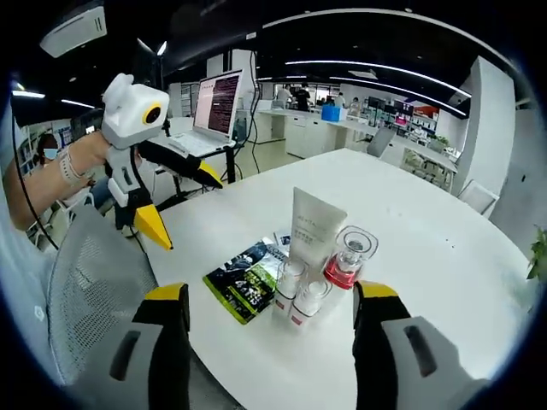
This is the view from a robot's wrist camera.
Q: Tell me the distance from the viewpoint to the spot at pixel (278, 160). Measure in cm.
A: 290.6 cm
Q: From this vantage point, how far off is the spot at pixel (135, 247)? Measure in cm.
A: 31.2 cm
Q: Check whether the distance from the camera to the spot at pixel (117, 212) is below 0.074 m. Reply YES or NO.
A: NO
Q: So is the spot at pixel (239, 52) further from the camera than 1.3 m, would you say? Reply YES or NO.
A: YES
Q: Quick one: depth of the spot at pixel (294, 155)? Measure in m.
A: 3.103 m
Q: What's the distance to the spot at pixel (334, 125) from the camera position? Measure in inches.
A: 88.6 in
